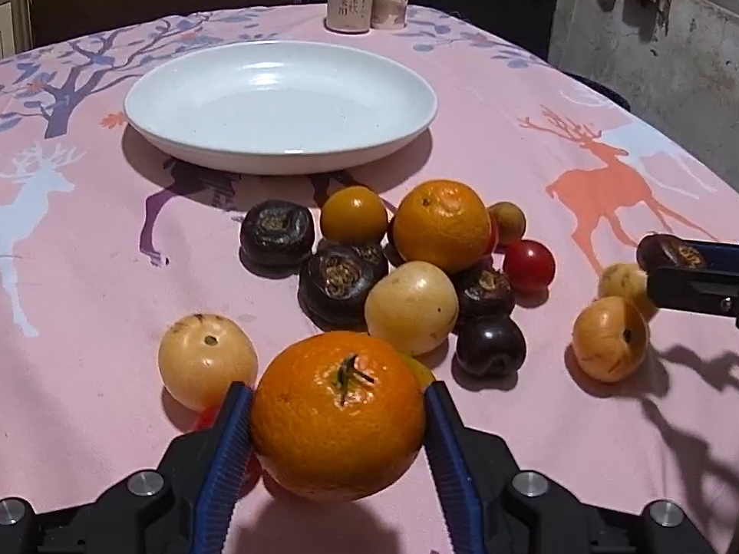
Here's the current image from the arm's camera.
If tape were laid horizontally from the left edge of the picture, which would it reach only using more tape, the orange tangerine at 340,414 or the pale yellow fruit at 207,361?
the orange tangerine
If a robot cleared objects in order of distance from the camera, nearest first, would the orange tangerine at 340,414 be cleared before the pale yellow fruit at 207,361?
yes
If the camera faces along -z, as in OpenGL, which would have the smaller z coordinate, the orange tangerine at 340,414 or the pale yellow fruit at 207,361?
the pale yellow fruit
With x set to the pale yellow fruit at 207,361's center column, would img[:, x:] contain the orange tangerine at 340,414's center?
yes
